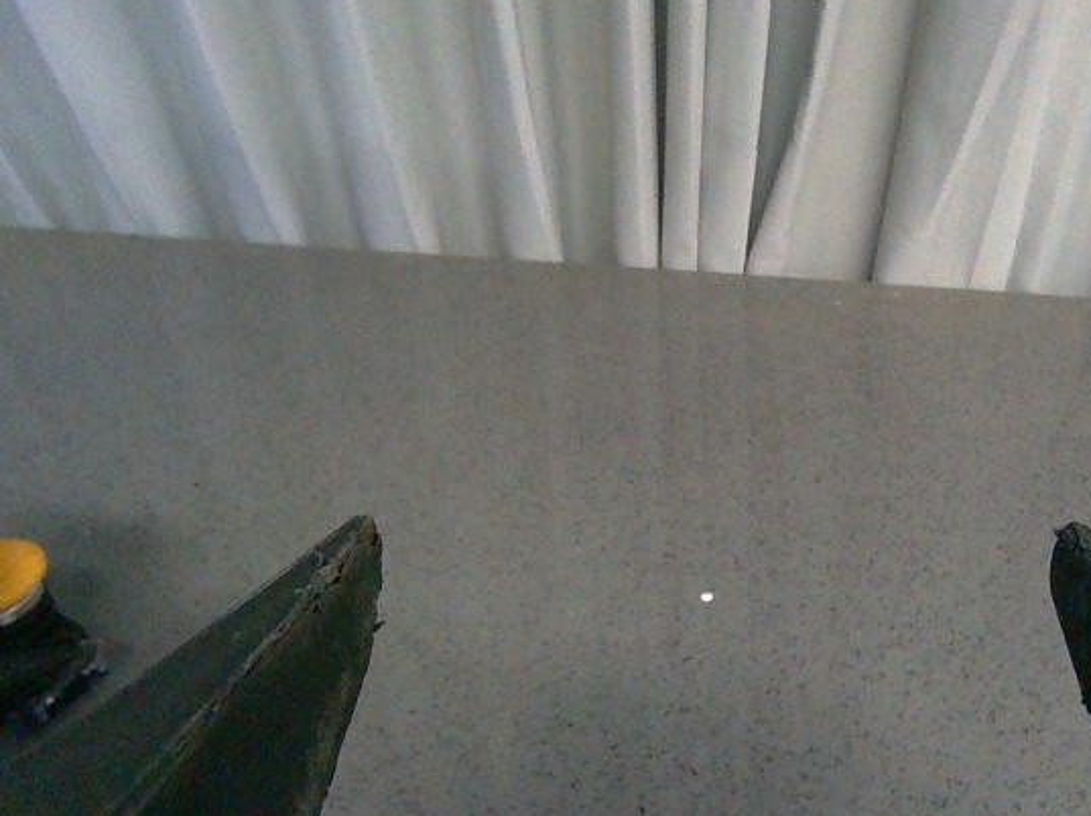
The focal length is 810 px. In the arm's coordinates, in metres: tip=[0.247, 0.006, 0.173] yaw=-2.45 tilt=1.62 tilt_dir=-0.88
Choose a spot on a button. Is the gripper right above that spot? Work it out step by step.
Button: pixel (19, 575)
Spot straight below the gripper: below the picture
Offset right in the picture ~ -0.274 m
Offset up in the picture ~ 0.172 m
Picture right, in the arm's axes = (cos(yaw), sin(yaw)) = (cos(-2.45), sin(-2.45)) = (-0.770, -0.638)
Picture up, in the arm's axes = (-sin(yaw), cos(yaw)) = (0.638, -0.770)
Move = offset right * picture right + offset up * picture up = -0.274 * (-0.770, -0.638) + 0.172 * (0.638, -0.770) = (0.321, 0.042) m
Target = tip + move = (0.247, 0.006) + (0.321, 0.042) = (0.568, 0.048) m
Length of the move = sqrt(0.321**2 + 0.042**2) = 0.324 m
Lined up (within 0.02 m)? 0.324 >= 0.02, so no
